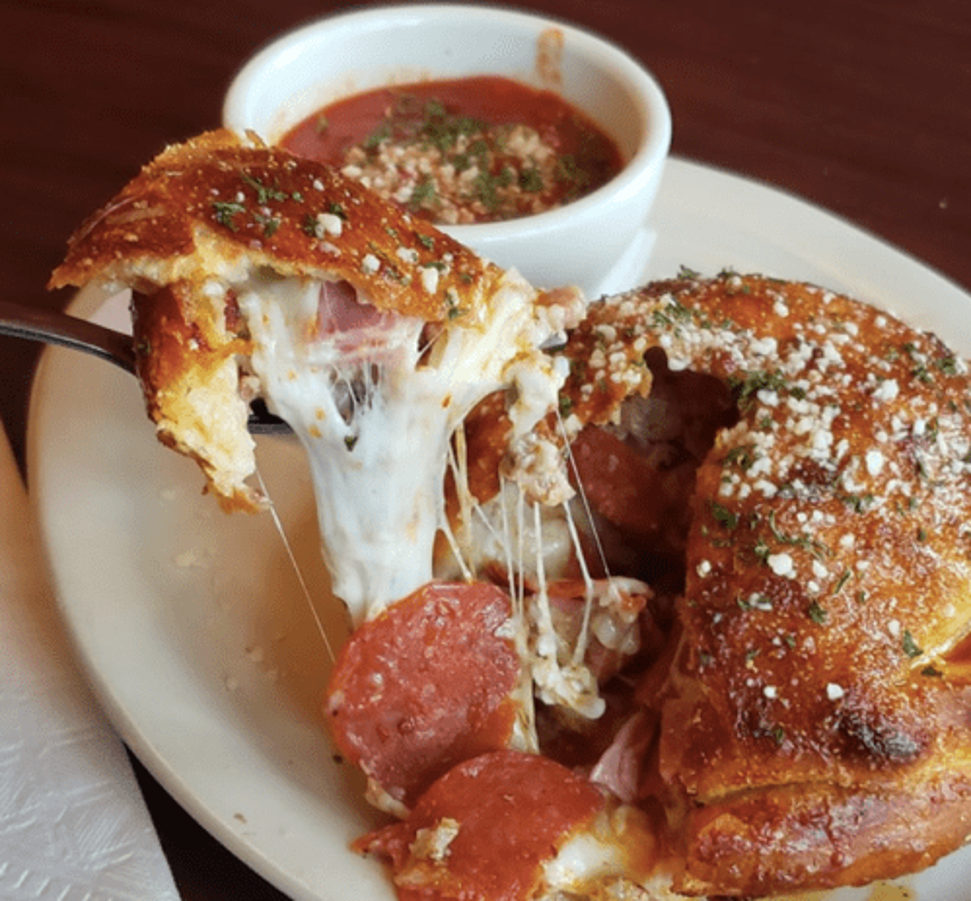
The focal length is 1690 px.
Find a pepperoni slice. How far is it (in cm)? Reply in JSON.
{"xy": [427, 687], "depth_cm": 28.0}
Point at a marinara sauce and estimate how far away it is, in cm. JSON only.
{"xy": [464, 146], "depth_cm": 35.5}
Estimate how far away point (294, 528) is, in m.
0.324
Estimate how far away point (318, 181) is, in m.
0.258
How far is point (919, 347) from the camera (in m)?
0.296
